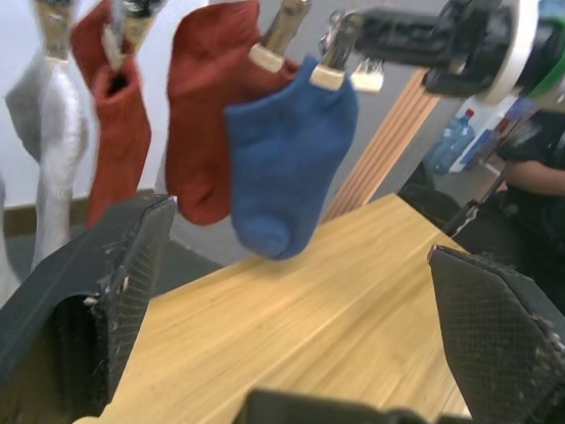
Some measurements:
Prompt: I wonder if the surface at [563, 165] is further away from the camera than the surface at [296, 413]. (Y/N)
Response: Y

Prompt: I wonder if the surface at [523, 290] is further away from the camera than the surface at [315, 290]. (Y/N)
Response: N

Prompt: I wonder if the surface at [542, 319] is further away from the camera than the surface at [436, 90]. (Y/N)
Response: N

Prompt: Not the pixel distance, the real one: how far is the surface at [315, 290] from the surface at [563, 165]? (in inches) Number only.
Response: 31.4

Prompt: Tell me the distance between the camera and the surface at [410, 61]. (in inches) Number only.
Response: 9.9

